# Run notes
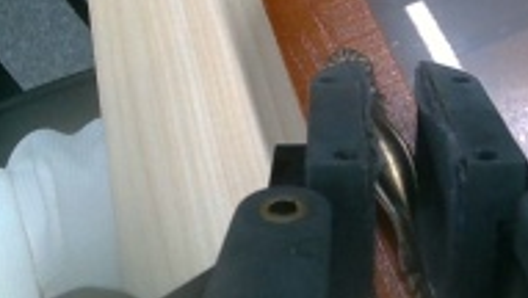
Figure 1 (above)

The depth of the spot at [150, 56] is two hundred thirty-nine millimetres.
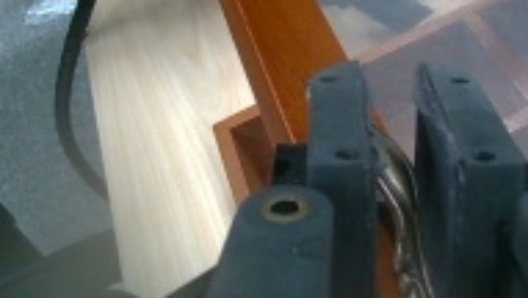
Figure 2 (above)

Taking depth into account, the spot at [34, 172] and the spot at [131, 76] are one thousand fifty-one millimetres apart.
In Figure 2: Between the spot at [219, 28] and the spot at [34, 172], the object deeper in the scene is the spot at [34, 172].
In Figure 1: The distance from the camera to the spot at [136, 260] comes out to two hundred four millimetres.
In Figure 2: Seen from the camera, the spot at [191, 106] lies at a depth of three hundred sixty-four millimetres.
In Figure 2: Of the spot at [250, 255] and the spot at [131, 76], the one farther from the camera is the spot at [131, 76].
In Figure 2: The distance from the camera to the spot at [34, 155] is one thousand three hundred eighty-eight millimetres.
